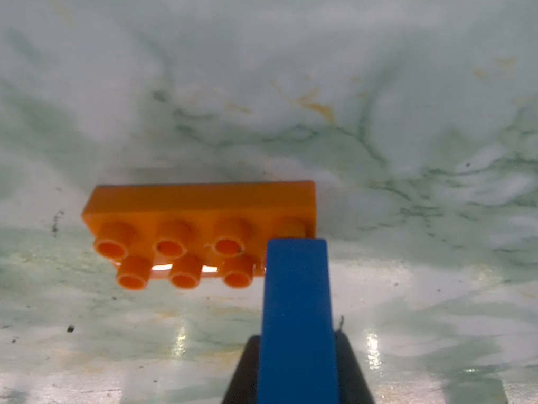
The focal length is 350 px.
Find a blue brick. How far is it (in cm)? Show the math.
Pixel: (295, 325)
Opposite edges: (260, 357), (336, 357)
Span in pixels = 336 - 260 = 76 px
Real span ≈ 1.5 cm
Distance = focal length · real span / span in pixels = 350 · 1.5 / 76 = 6.9 cm
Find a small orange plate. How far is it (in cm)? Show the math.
Pixel: (200, 206)
Opposite edges: (94, 238), (315, 233)
Span in pixels = √((315 - 94)² + (238 - 233)²) = 221 px
Real span ≈ 5.8 cm
Distance = focal length · real span / span in pixels = 350 · 5.8 / 221 = 9.2 cm
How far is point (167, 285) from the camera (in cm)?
13.5
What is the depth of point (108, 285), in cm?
13.5
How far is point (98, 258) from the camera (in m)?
0.12
